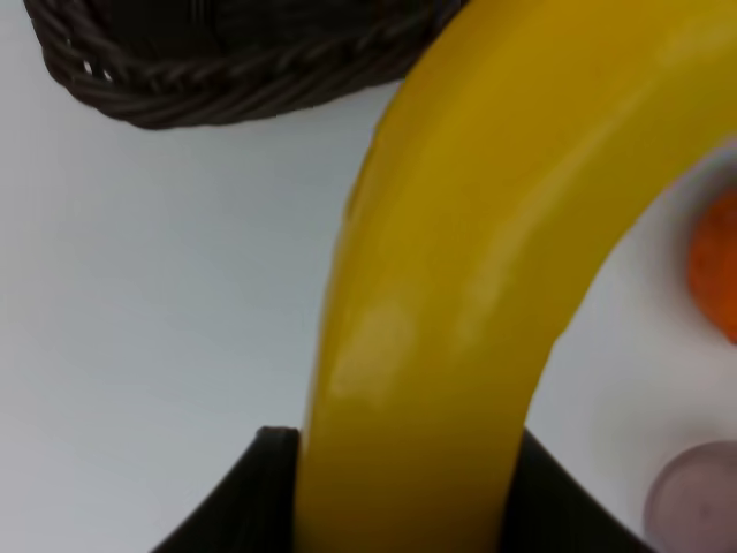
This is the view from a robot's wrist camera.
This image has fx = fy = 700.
The spot at 373,91 sits 28.5 centimeters from the camera.
Along the camera's viewing axis, the spot at 699,375 is 28.9 centimeters out.
Along the camera's viewing axis, the spot at 55,416 is 29.2 centimeters out.
The straight-line distance between the spot at 308,161 and the spot at 60,99 is 10.3 centimeters.
The camera is separated from the spot at 308,161 by 28.7 centimeters.
